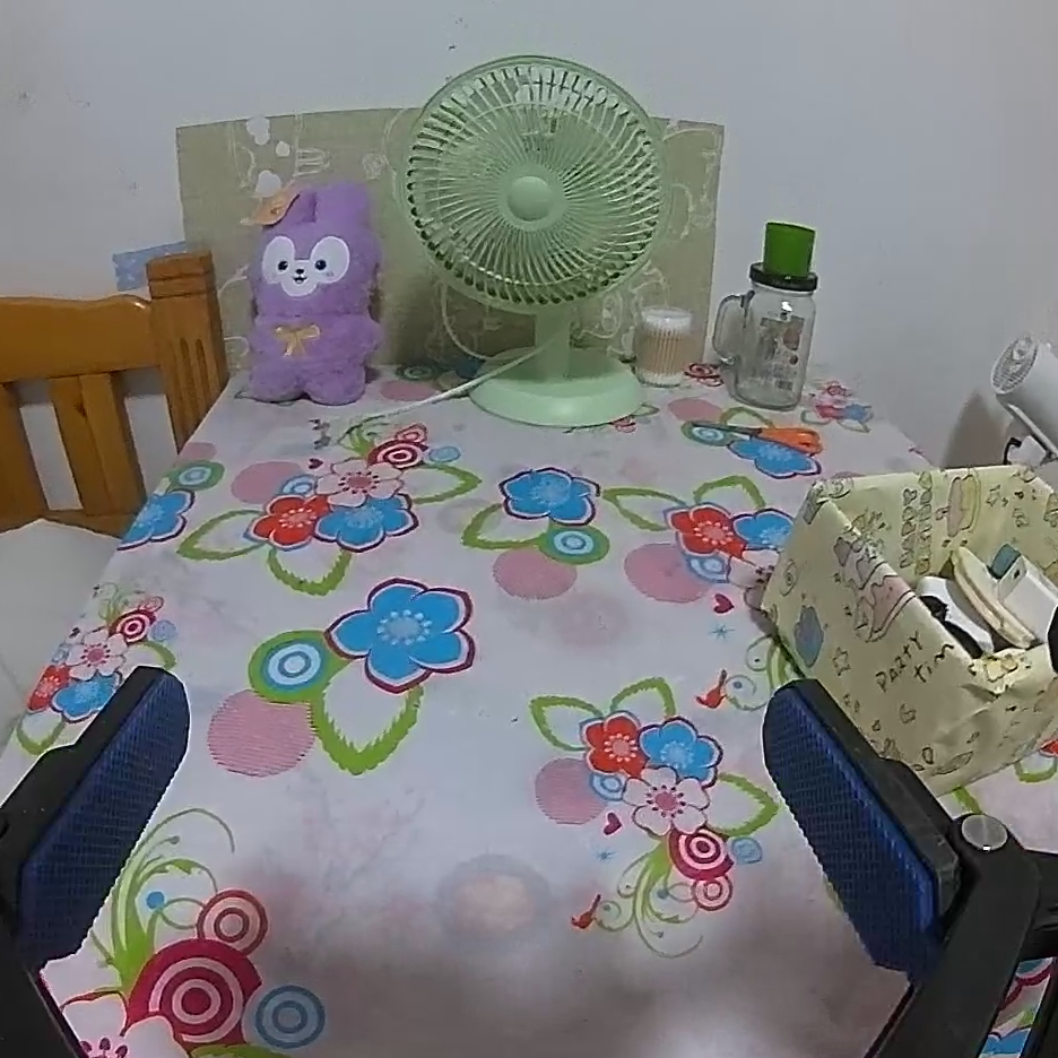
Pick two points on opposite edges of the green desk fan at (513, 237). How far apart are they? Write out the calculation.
Actual span ≈ 19.0 cm
Edges: (414, 227), (645, 252)
Span in pixels = √((645 − 414)² + (252 − 227)²) = 232 px
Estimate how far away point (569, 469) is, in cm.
55.9
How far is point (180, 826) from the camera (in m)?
0.268
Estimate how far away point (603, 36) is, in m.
0.615
